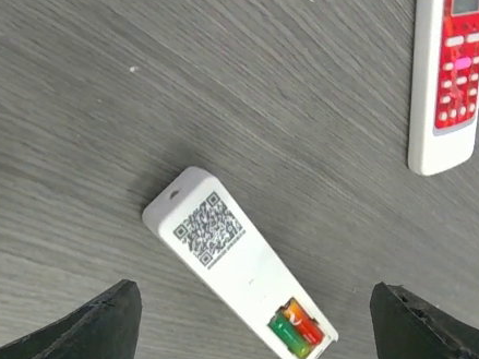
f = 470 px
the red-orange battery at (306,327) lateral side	right
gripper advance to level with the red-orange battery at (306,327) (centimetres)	5.1
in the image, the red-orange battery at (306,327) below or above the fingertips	below
